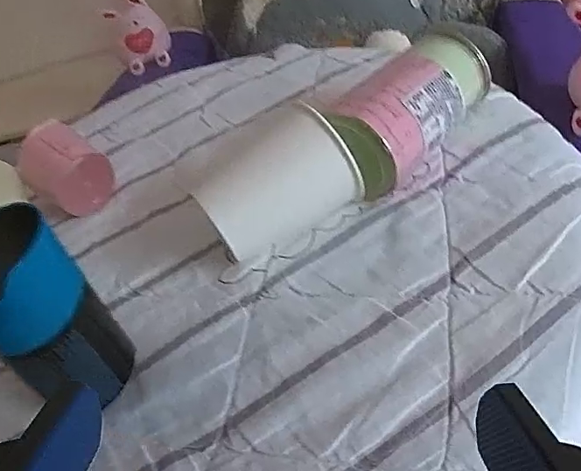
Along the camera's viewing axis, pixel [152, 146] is 47.4cm out.
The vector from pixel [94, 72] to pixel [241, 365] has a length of 137.9cm.
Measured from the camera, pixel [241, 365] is 27.4cm away.
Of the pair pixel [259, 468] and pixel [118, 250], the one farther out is pixel [118, 250].
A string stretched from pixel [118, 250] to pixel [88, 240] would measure 3.6cm.
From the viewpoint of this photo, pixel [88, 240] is 39.1cm away.
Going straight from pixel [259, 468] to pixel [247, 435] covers 2.0cm.
